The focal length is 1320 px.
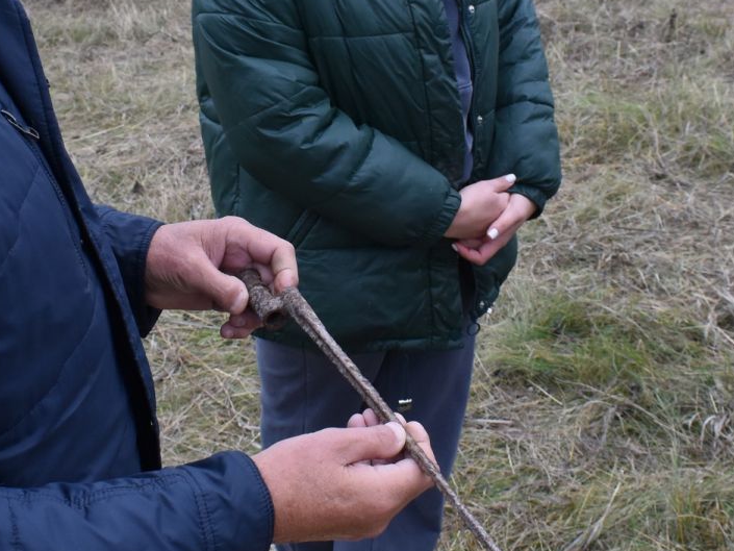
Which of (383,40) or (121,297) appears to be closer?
(121,297)

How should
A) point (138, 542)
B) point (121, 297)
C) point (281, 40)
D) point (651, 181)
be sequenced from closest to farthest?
1. point (138, 542)
2. point (121, 297)
3. point (281, 40)
4. point (651, 181)

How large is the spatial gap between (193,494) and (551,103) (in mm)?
1517

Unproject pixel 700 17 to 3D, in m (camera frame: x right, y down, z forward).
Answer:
(1.66, -1.29, 6.54)

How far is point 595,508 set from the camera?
326 centimetres

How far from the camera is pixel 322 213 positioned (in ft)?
7.67

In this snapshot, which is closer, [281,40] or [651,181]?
[281,40]

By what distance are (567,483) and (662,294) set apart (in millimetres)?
990

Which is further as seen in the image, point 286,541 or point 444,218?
point 444,218

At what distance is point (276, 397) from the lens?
2.53 m

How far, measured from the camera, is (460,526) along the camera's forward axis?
325 cm

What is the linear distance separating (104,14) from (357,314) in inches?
220

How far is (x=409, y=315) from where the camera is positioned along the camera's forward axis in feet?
7.84

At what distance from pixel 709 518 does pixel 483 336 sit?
109 centimetres

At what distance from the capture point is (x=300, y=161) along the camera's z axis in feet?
7.35

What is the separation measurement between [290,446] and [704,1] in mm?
6085

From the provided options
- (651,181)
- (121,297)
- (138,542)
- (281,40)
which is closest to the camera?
(138,542)

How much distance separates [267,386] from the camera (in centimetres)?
256

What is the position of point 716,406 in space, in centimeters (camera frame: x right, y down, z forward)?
(95, 35, 358)

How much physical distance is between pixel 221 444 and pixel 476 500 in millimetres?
747

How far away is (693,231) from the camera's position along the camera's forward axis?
453cm

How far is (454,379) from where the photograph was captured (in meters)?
2.58

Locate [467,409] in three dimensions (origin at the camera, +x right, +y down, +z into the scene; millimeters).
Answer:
(282, 373, 3705)
